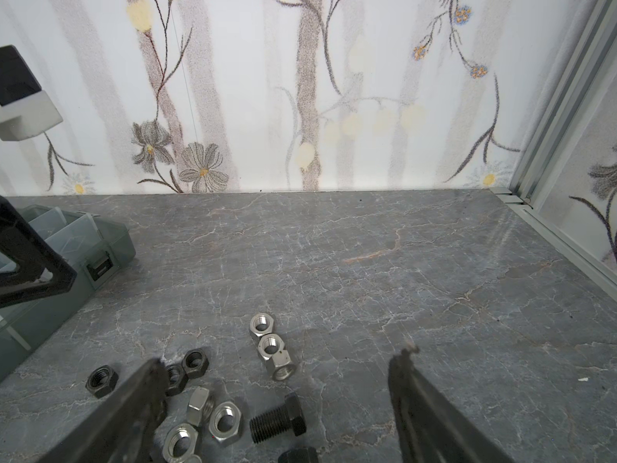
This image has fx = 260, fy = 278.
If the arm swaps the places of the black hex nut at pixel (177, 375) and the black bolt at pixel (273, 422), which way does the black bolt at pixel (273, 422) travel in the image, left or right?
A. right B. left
B.
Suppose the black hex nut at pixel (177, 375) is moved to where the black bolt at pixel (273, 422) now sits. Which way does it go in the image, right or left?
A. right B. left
A.
